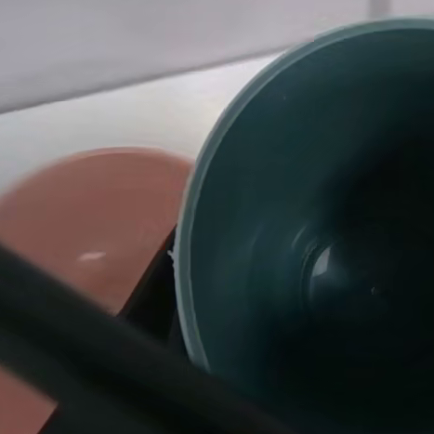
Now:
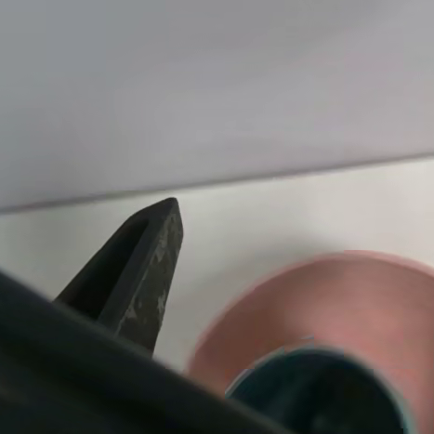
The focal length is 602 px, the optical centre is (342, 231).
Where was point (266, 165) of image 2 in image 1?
[52, 87]
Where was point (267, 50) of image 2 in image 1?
out of view
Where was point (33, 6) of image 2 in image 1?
out of view
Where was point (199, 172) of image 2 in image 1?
out of view
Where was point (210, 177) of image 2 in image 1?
out of view
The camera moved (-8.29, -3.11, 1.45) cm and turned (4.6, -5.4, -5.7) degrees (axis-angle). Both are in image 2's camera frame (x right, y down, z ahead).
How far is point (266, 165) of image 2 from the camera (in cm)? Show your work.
In image 1: (52, 87)
Lens distortion: small
Corrected for the turn = (52, 87) rotated by (-4.6, 5.4, 5.7) degrees = (135, 118)
Disparity in x = 135 - 266 = -131 px
Pixels from centre = 135 - 342 = -207 px
Depth = (focal length * move right - pixels from centre * move ahead) / disparity = (602 * (-8.29) - (-207) * 1.45) / (-131) = (-4990.58 - (-300.15)) / (-131) = -4690.43 / (-131) = 35.8 cm
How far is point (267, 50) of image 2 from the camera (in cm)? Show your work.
In image 1: out of view, so can't triangulate
Depth: about 25.5 cm
